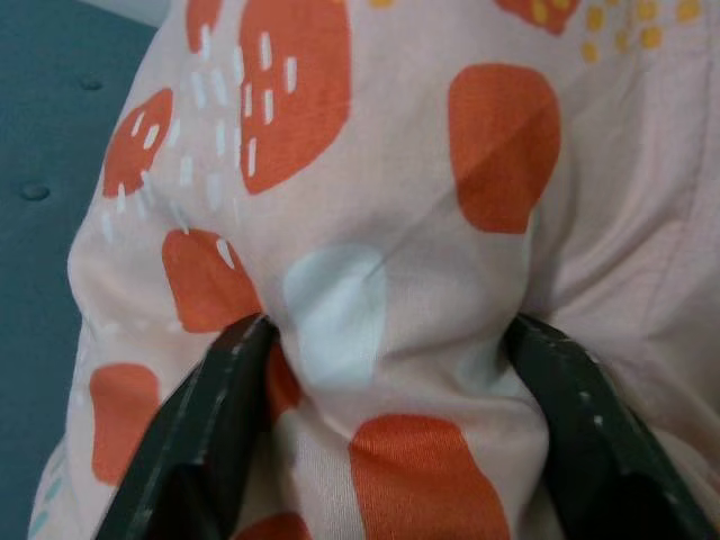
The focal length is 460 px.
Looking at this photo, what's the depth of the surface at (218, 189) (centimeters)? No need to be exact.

roughly 10 cm

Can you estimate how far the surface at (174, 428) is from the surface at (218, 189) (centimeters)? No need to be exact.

roughly 5 cm

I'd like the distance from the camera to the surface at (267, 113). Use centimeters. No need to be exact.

roughly 9 cm

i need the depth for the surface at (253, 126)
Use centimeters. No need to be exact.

roughly 9 cm

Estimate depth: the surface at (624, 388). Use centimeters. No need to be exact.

roughly 9 cm

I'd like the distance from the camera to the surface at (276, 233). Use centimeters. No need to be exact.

roughly 9 cm

